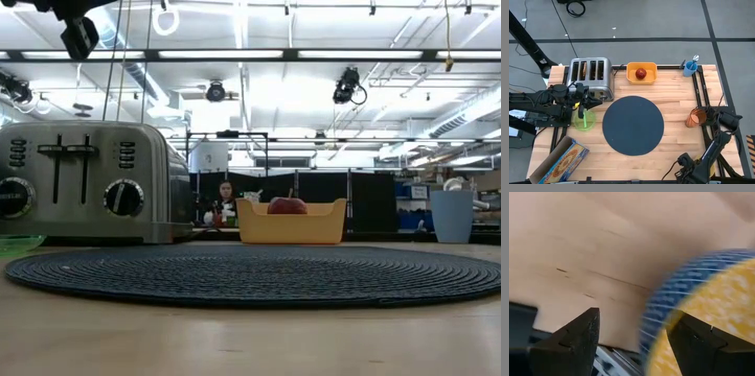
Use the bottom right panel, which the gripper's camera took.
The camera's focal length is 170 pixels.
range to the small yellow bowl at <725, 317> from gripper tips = 3.3 in.
